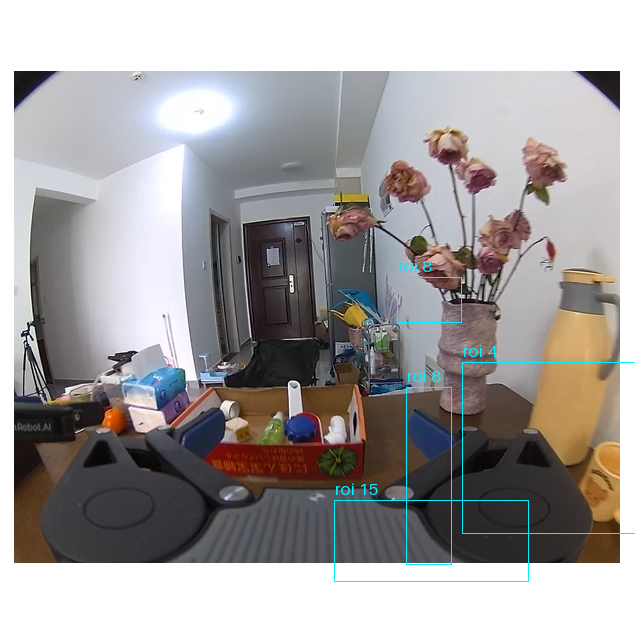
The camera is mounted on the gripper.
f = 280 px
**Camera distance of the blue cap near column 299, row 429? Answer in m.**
0.44 m

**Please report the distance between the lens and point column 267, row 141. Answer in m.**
2.59 m

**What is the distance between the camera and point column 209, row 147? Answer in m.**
2.47 m

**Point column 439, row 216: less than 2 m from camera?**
Yes

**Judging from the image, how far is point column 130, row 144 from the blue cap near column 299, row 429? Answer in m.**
3.27 m

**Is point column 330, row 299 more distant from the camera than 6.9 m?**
No

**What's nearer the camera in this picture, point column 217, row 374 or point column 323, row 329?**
Point column 217, row 374

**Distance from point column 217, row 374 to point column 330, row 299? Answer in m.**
1.49 m

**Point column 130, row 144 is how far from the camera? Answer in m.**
1.87 m

